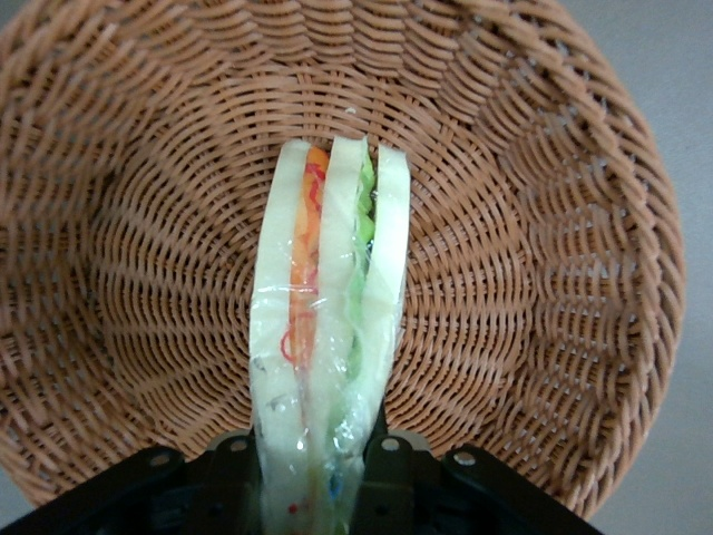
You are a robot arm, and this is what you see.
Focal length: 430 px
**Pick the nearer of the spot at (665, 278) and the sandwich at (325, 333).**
The sandwich at (325, 333), it seems.

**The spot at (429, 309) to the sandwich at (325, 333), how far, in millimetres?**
They're about 91 millimetres apart.

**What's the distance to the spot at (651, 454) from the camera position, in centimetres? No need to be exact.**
It's 23 centimetres away.

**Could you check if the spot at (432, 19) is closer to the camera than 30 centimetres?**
Yes

